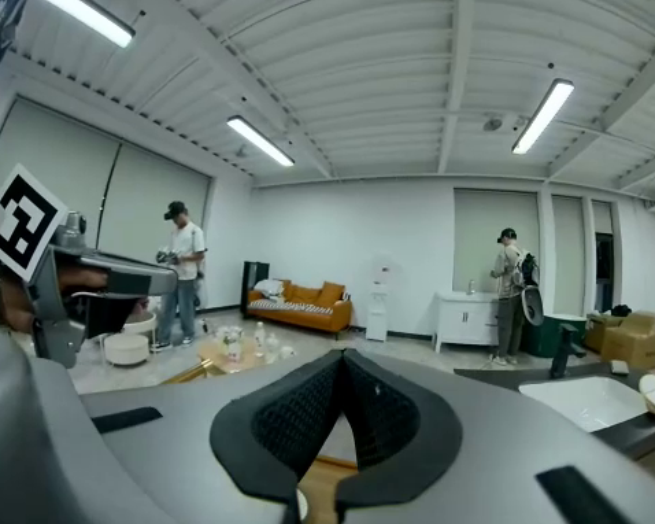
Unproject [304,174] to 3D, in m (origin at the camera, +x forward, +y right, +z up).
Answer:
(3.680, -0.438, 1.624)

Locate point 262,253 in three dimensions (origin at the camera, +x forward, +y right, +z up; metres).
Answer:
(4.142, -1.325, 0.175)

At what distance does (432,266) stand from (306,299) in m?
2.095

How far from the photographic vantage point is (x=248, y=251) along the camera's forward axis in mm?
4287

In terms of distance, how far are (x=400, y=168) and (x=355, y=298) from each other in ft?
7.359

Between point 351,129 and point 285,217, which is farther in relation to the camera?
point 285,217

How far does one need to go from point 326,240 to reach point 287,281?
3.478 ft

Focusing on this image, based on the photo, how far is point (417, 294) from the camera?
9.762 ft

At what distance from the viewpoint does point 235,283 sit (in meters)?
4.087

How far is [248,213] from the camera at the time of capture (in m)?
4.260

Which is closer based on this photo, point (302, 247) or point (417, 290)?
point (417, 290)

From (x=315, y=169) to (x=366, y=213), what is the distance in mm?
1272

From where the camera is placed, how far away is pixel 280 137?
257.2 cm

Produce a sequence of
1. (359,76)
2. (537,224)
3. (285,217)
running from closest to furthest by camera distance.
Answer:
(359,76)
(537,224)
(285,217)

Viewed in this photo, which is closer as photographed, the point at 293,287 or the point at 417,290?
the point at 417,290

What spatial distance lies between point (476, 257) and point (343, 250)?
2.139m

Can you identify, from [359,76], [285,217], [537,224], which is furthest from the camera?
[285,217]

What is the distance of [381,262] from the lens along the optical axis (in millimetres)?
3017

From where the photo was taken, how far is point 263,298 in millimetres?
3589

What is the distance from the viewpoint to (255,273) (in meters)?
3.748

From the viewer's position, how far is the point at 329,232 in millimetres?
3594

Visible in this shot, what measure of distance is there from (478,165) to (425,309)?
2383mm

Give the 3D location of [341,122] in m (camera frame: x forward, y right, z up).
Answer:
(2.222, 0.153, 1.701)
